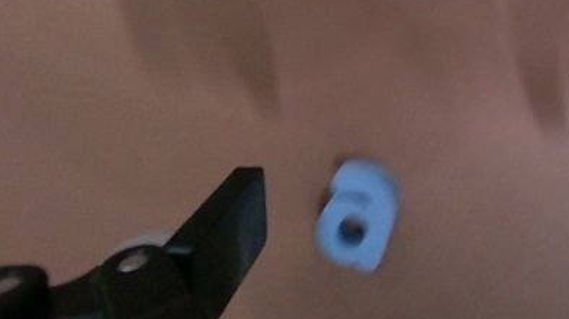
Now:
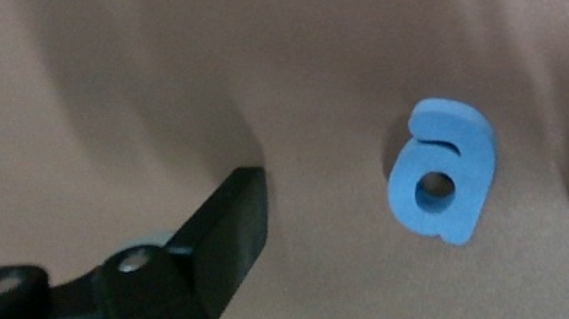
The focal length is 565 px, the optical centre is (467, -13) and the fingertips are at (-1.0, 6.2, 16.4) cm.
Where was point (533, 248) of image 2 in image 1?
[428, 275]
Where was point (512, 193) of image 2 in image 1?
[409, 232]
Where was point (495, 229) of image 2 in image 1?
[397, 260]
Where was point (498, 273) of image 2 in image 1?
[401, 293]
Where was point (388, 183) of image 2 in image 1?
[320, 223]
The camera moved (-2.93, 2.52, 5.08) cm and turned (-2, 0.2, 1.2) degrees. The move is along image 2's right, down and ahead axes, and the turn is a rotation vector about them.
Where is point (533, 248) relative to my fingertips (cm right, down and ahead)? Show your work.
Match in image 1: (428, 275)
Lens distortion: small
Corrected for the turn = (428, 275) rotated by (2, -0.2, -1.2) degrees = (432, 251)
Disparity in x = 432 - 533 = -101 px
Pixels from centre = 432 - 467 = -35 px
Depth = (focal length * move right - pixels from centre * move ahead) / disparity = (565 * (-2.93) - (-35) * 5.08) / (-101) = (-1655.45 - (-177.8)) / (-101) = -1477.65 / (-101) = 14.6 cm
Right of the camera = (x - centre x) * depth / focal length = (533 - 467) * 14.6 / 565 = 1.7 cm
Down from the camera = (y - centre y) * depth / focal length = (248 - (-13)) * 14.6 / 565 = 6.7 cm
From the fingertips = (right, down, depth) - fingertips = (1.7, 6.7, 14.6) - (-1.0, 6.2, 16.4) = (2.7, 0.5, -1.8) cm
Between the fingers? maybe
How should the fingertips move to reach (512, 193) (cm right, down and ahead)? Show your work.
Match in image 1: (409, 232)
Lens distortion: small
Corrected for the turn = (409, 232) rotated by (2, -0.2, -1.2) degrees = (413, 210)
Disparity in x = 413 - 512 = -99 px
Pixels from centre = 413 - 467 = -54 px
Depth = (focal length * move right - pixels from centre * move ahead) / disparity = (565 * (-2.93) - (-54) * 5.08) / (-99) = (-1655.45 - (-274.32)) / (-99) = -1381.13 / (-99) = 14.0 cm
Right of the camera = (x - centre x) * depth / focal length = (512 - 467) * 14.0 / 565 = 1.1 cm
Down from the camera = (y - centre y) * depth / focal length = (193 - (-13)) * 14.0 / 565 = 5.1 cm
From the fingertips = (right, down, depth) - fingertips = (1.1, 5.1, 14.0) - (-1.0, 6.2, 16.4) = (2.1, -1.1, -2.4) cm
Between the fingers? maybe
